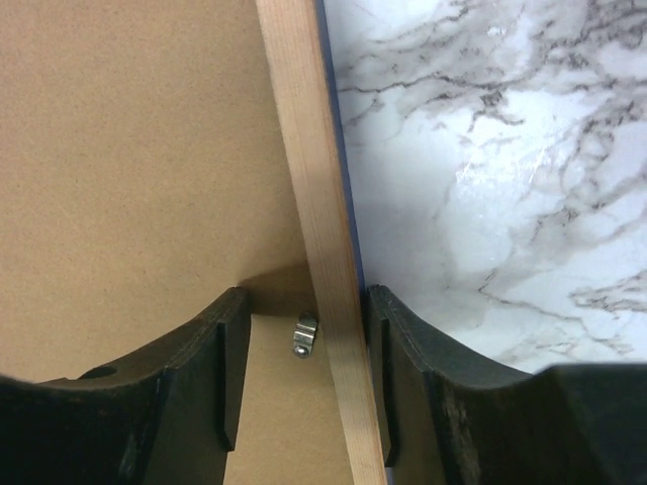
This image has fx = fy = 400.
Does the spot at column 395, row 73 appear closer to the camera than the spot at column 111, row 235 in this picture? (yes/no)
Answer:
Yes
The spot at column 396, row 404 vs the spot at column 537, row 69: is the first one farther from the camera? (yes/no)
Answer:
No
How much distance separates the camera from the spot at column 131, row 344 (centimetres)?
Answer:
17.4
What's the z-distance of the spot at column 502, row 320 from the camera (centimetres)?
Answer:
14.9
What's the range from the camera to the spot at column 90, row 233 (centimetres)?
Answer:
15.3
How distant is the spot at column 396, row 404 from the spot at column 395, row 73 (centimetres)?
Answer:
9.2
